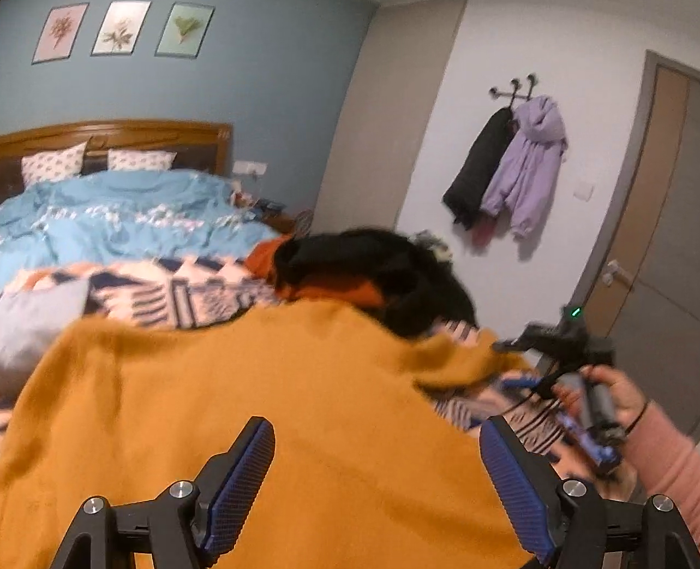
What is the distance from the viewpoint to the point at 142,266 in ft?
1.75

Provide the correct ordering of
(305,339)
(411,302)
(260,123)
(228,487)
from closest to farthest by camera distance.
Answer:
(228,487), (305,339), (411,302), (260,123)

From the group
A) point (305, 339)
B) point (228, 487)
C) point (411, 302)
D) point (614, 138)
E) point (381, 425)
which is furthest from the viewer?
point (614, 138)

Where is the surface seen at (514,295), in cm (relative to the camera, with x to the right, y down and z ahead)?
(81.9, 3.9, 154.4)

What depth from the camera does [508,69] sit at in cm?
143.9

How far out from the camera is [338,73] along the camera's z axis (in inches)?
91.97

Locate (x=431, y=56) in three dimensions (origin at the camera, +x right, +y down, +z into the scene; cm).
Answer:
(49.3, -155.0, 182.9)

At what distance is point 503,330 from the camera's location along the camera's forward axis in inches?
63.22

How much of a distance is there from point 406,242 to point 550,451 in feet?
1.48

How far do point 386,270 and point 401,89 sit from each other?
1993 millimetres

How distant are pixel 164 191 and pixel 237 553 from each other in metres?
1.71

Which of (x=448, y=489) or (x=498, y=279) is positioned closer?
(x=448, y=489)

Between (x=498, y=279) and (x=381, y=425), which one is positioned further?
(x=498, y=279)

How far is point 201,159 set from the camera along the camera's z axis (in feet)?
6.48

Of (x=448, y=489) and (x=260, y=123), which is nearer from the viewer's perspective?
(x=448, y=489)

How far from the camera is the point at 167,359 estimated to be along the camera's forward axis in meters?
0.33

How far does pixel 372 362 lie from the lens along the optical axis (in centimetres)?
40.3

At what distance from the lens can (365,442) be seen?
0.28 m

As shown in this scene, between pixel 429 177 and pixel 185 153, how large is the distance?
1.55m

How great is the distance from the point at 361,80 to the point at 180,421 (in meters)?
2.71

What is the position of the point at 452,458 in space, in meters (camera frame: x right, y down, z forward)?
(0.099, 0.168, 0.284)

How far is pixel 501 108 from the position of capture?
1482mm

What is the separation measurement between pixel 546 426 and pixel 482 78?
6.231ft
